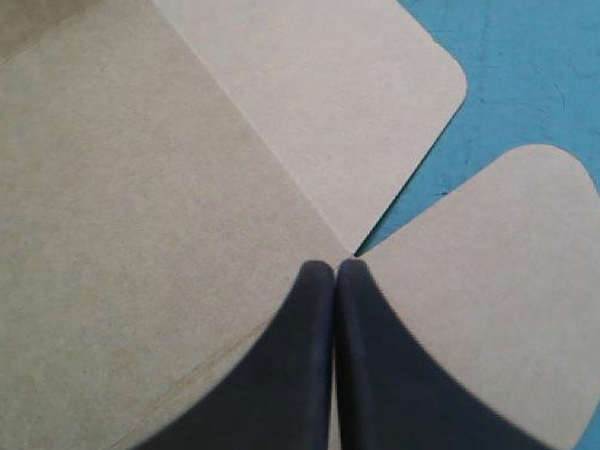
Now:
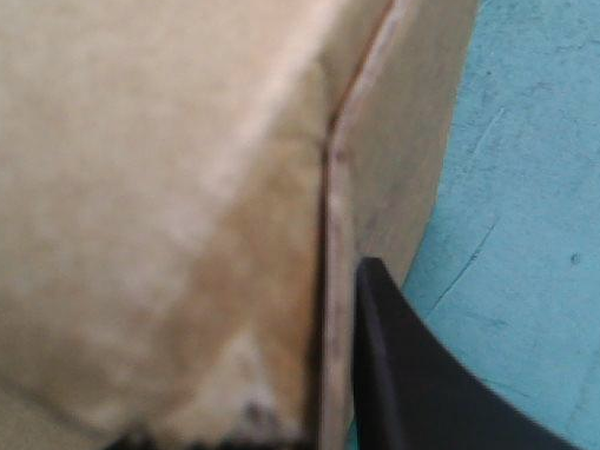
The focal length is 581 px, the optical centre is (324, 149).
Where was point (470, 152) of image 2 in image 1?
out of view
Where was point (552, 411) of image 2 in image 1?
[470, 33]
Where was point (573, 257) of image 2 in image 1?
out of view
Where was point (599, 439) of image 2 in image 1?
[505, 38]
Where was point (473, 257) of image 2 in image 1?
out of view
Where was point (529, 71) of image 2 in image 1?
out of view
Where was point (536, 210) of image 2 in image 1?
out of view
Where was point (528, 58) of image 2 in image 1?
out of view
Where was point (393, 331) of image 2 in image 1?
on the gripper
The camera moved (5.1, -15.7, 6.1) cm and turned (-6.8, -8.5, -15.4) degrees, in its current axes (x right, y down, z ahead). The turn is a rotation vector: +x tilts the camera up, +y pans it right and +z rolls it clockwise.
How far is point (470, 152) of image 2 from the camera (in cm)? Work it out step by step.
Match in image 1: out of view, so can't triangulate
Depth: about 24.8 cm
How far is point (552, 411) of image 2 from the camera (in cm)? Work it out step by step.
Match in image 1: (470, 33)
Lens distortion: small
Corrected for the turn = (470, 33) rotated by (6.8, 8.5, 15.4) degrees = (609, 11)
Parallax in y = 11 - 411 = -400 px
Pixels from centre = 11 - 149 = -138 px
Depth = (focal length * move down - pixels from centre * move ahead) / parallax = (581 * (-15.7) - (-138) * 6.1) / (-400) = (-9121.7 - (-841.8)) / (-400) = -8279.9 / (-400) = 20.7 cm
